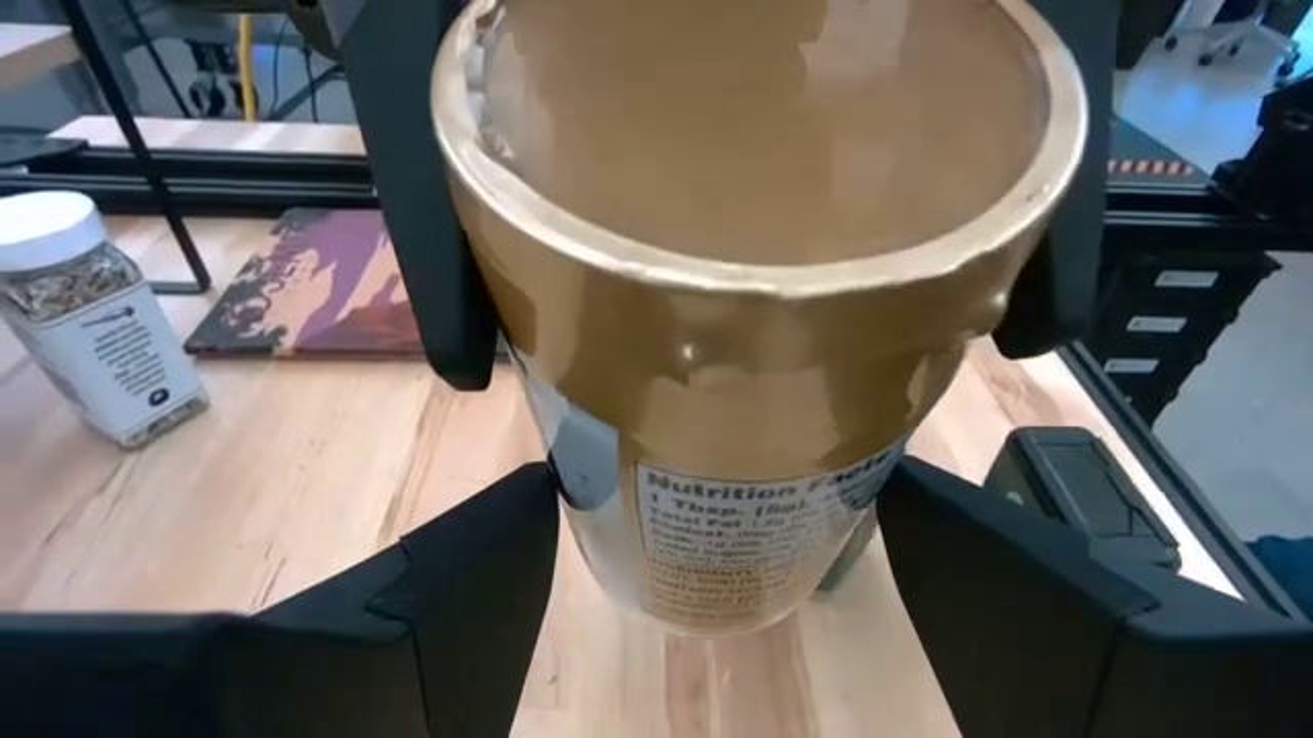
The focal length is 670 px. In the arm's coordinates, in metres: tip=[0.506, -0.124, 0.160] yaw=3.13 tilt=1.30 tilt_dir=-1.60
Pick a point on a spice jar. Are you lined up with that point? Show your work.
Spice jar: at (78, 308)
Where the gripper would land if it went straight down: below the picture
Error right in the picture ≈ -0.240 m
Error up in the picture ≈ 0.152 m
Picture right, in the arm's axes = (cos(yaw), sin(yaw)) = (cos(3.13), sin(3.13)) = (-1.000, 0.012)
Picture up, in the arm's axes = (-sin(yaw), cos(yaw)) = (-0.012, -1.000)
Move = error right × picture right + error up × picture up = -0.240 × (-1.000, 0.012) + 0.152 × (-0.012, -1.000) = (0.238, -0.155) m
Goal = tip + move = (0.506, -0.124) + (0.238, -0.155) = (0.744, -0.279) m
Length of the move = √(0.238² + (-0.155)²) = 0.284 m
Lined up (within 0.02 m)? 0.284 ≥ 0.02, so no
